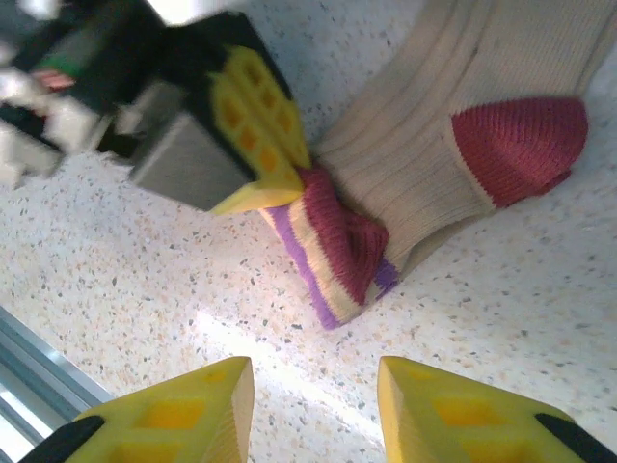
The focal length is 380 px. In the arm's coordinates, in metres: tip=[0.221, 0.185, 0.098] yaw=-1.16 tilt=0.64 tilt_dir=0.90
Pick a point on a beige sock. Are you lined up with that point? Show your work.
Beige sock: pixel (395, 161)
Spot straight below the gripper: (379, 324)
Error right in the picture ≈ 0.012 m
Error up in the picture ≈ 0.073 m
Picture right, in the arm's axes = (cos(yaw), sin(yaw)) = (cos(-1.16), sin(-1.16)) = (0.399, -0.917)
Picture up, in the arm's axes = (-sin(yaw), cos(yaw)) = (0.917, 0.399)
Move = error right × picture right + error up × picture up = 0.012 × (0.399, -0.917) + 0.073 × (0.917, 0.399) = (0.072, 0.018) m
Target = tip + move = (0.221, 0.185) + (0.072, 0.018) = (0.293, 0.203) m
Distance to move = √(0.072² + 0.018²) = 0.074 m
Lined up (within 0.02 m)? 0.074 ≥ 0.02, so no
